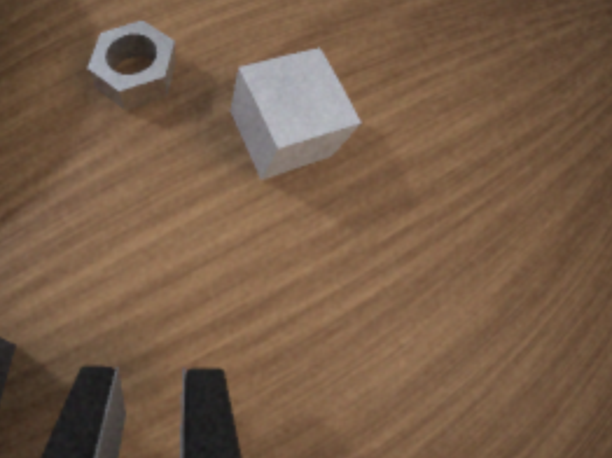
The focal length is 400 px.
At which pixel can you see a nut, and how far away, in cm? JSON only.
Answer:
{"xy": [124, 50], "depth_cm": 11.9}

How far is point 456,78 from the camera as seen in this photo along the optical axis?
0.536 feet

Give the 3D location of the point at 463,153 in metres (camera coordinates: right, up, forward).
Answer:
(0.065, 0.030, 0.155)

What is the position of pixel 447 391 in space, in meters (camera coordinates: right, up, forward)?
(0.054, -0.057, 0.134)

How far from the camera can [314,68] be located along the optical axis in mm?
112

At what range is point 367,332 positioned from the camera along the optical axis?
129 mm

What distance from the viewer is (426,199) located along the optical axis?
0.14 m

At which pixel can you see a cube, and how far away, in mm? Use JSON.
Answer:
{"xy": [290, 110], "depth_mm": 107}

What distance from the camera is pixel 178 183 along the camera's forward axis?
121 millimetres

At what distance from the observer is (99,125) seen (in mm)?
118

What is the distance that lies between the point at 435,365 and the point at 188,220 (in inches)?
3.88

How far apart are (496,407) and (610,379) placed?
9.2cm

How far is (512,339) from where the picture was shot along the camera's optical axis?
0.15m

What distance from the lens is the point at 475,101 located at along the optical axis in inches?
6.44
